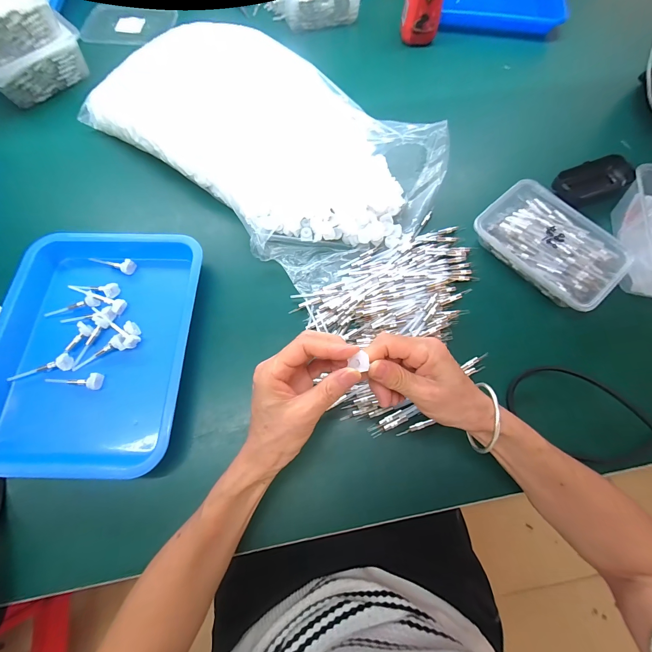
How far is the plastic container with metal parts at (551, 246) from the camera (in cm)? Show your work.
Edges: (495, 200), (611, 291)
Actual span ≈ 19.2 cm
Span in the image = √((611 − 495)² + (291 − 200)²) = 147 px
Focal length ≈ 310 px
Distance = focal length × actual span / span in the image = 310 × 19.2 / 147 = 40.5 cm
